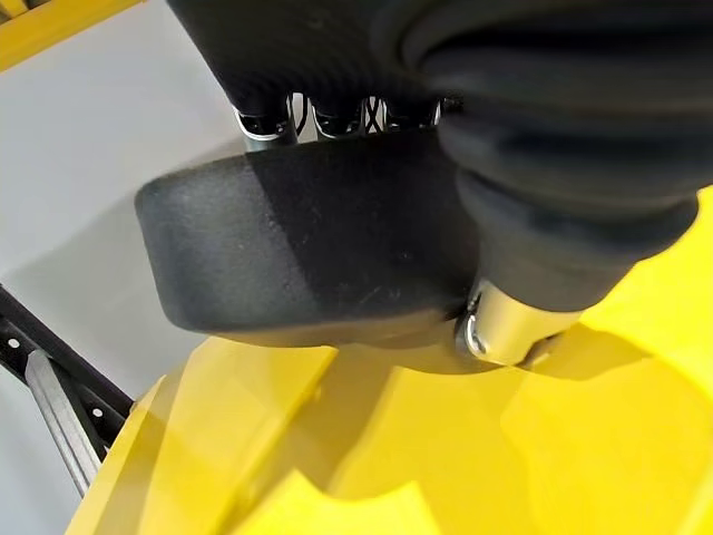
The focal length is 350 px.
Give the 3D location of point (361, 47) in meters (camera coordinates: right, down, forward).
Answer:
(0.000, -0.044, 0.065)

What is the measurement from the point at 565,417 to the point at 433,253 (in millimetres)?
69

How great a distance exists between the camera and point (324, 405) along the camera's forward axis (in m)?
0.154

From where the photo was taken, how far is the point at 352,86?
0.265 ft

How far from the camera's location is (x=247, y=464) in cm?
15.3

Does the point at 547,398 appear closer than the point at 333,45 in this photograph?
No

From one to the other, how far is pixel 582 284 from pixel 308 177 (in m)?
0.070

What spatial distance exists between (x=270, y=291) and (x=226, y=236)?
19 millimetres

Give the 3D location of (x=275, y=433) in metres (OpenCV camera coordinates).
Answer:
(-0.040, 0.065, 0.157)

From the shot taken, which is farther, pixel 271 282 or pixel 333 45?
pixel 271 282

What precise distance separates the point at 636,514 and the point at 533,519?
0.081ft

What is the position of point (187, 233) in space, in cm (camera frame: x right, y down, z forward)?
(-4.8, -1.5, 9.5)

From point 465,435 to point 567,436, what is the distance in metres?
0.030

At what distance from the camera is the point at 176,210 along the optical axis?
9.6cm

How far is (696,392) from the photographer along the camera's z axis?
0.101 metres

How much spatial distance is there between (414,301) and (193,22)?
0.247 ft

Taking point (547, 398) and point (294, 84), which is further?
point (547, 398)

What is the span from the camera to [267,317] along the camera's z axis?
9.2cm

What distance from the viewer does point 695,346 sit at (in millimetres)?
110

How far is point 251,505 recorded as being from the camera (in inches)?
5.35

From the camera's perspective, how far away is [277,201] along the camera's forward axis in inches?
3.67
